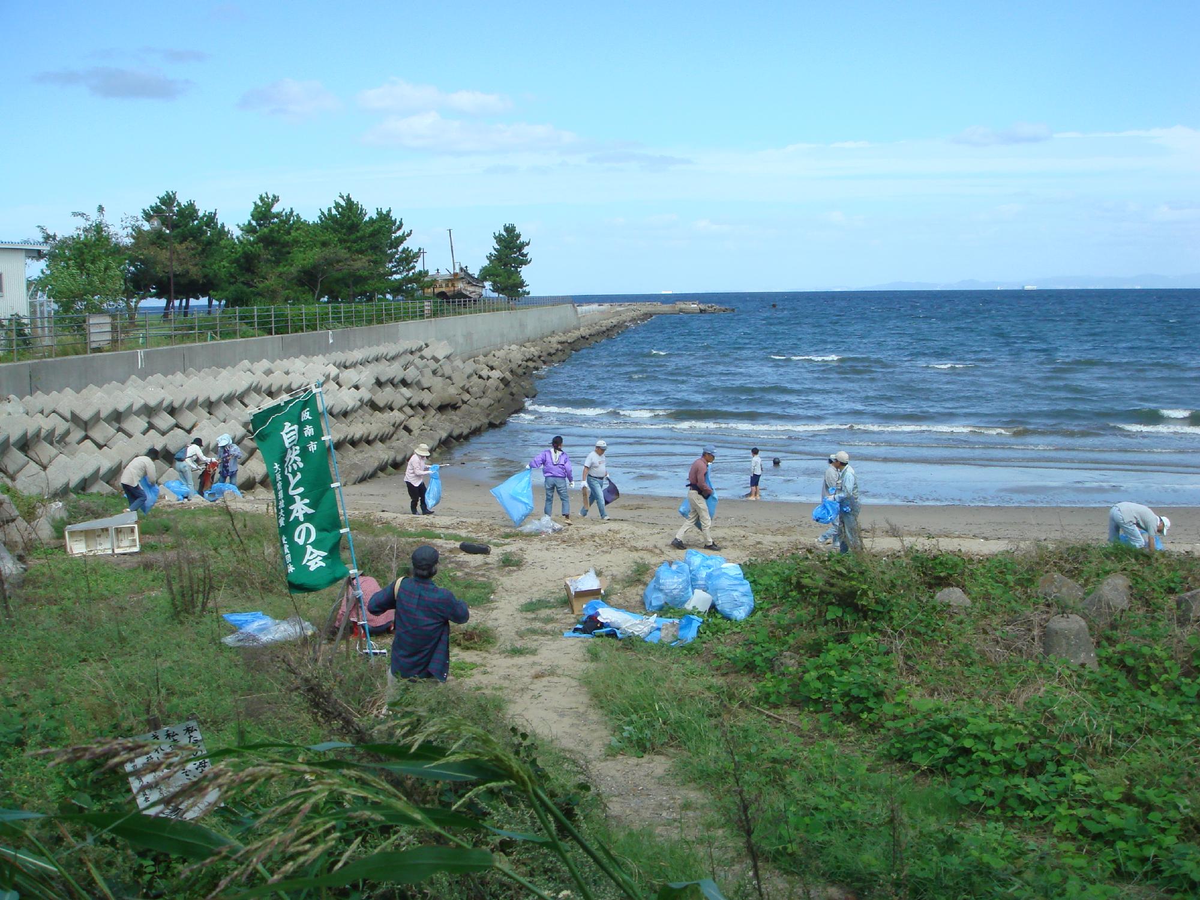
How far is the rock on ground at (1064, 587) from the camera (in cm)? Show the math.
Edge pixels: (1040, 579), (1083, 599)
Actual size ≈ 41.0 cm
Apparent size = √((1083 − 1040)² + (599 − 579)²) = 47 px
Focal length ≈ 960 px
Depth = focal length × actual size ÷ apparent size = 960 × 41.0 ÷ 47 = 837.4 cm
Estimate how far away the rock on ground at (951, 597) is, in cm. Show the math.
Edge pixels: (935, 595), (971, 602)
Actual size ≈ 31.3 cm
Apparent size = √((971 − 935)² + (602 − 595)²) = 37 px
Depth = focal length × actual size ÷ apparent size = 960 × 31.3 ÷ 37 = 812.1 cm
